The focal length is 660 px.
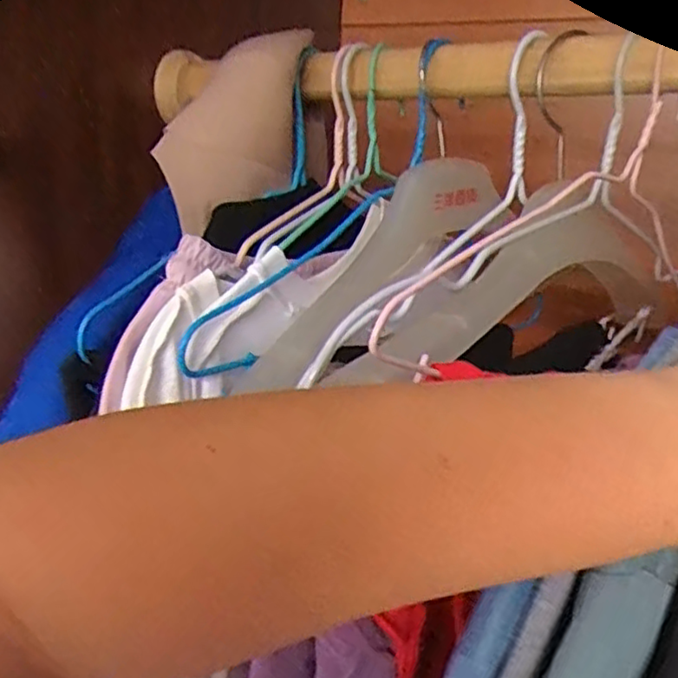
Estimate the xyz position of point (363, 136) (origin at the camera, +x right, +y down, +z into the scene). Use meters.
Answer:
(0.018, -0.149, 0.486)

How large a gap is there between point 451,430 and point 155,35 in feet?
1.575

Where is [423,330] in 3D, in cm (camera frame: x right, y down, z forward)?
(4.5, -0.4, 34.8)

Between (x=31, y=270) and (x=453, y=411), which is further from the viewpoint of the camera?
(x=31, y=270)

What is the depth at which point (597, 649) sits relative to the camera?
9.57 inches

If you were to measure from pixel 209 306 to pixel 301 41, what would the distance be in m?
0.247

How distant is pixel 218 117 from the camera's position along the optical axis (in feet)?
1.470

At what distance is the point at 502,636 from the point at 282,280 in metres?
0.236

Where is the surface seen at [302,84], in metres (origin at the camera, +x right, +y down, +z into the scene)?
(-0.027, -0.190, 0.493)

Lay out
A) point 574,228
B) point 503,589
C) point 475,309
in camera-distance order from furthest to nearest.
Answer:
point 574,228
point 475,309
point 503,589

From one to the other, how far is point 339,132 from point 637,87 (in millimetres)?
201

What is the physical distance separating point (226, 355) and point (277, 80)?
22.1 cm

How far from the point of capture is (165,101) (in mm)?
554

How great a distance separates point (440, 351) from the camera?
0.358m

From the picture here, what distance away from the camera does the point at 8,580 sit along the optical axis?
18.3cm

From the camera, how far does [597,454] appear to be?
189 millimetres

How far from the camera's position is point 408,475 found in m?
0.189

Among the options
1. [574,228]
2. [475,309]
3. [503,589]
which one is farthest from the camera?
[574,228]

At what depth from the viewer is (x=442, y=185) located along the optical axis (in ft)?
1.490

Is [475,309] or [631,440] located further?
[475,309]

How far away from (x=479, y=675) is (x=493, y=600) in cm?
3.7

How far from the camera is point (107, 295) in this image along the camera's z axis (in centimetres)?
42.0
